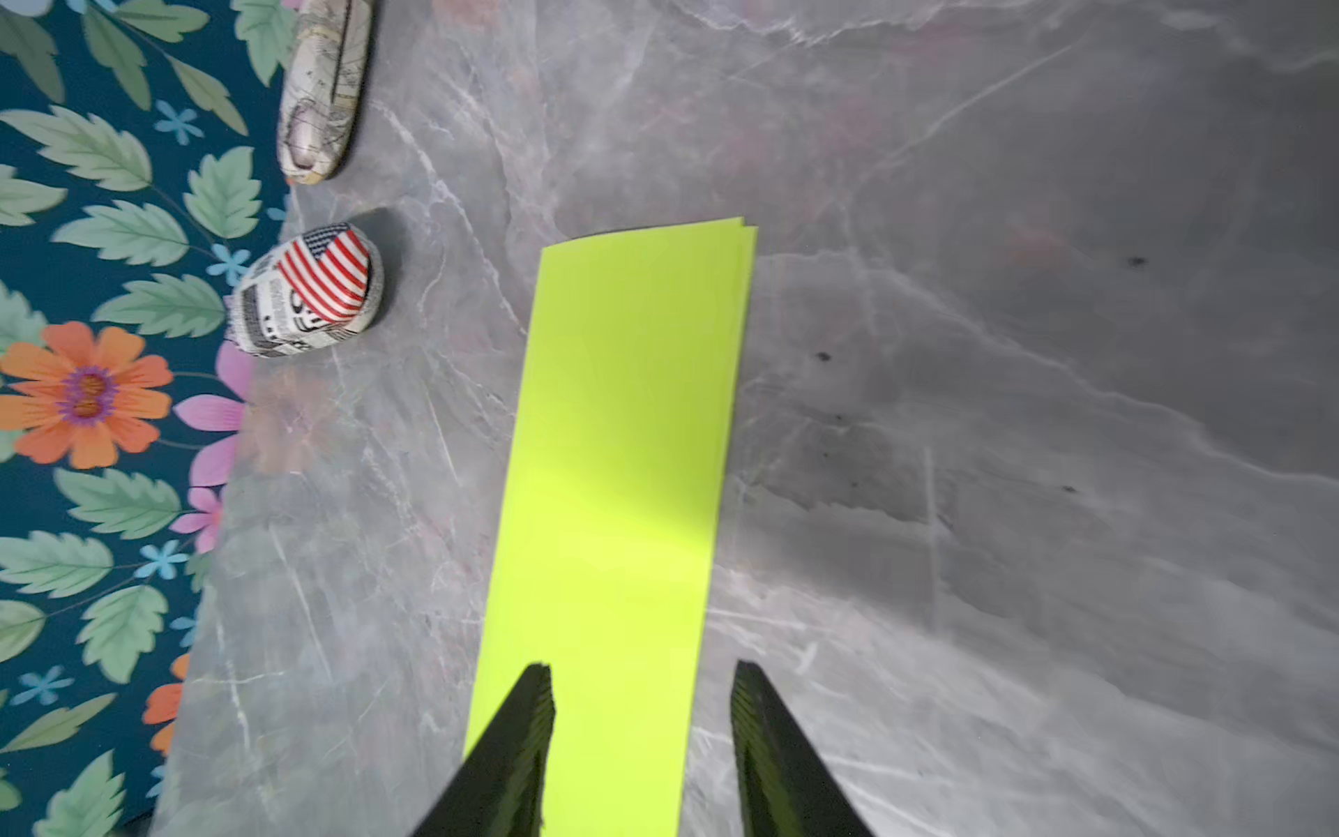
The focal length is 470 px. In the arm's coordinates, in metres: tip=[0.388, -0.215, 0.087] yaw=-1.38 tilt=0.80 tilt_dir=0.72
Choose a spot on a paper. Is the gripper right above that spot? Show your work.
Paper: at (616, 472)
Spot straight below the gripper: (750, 618)
Error right in the image ≈ -0.054 m
Error up in the image ≈ 0.049 m
Image right, in the arm's axes = (cos(yaw), sin(yaw)) = (cos(-1.38), sin(-1.38)) = (0.190, -0.982)
Image up, in the arm's axes = (-sin(yaw), cos(yaw)) = (0.982, 0.190)
Move = error right × image right + error up × image up = -0.054 × (0.190, -0.982) + 0.049 × (0.982, 0.190) = (0.038, 0.062) m
New position = tip + move = (0.388, -0.215) + (0.038, 0.062) = (0.426, -0.153) m
Length of the move = √(0.038² + 0.062²) = 0.073 m
Lined up (within 0.02 m)? 0.073 ≥ 0.02, so no
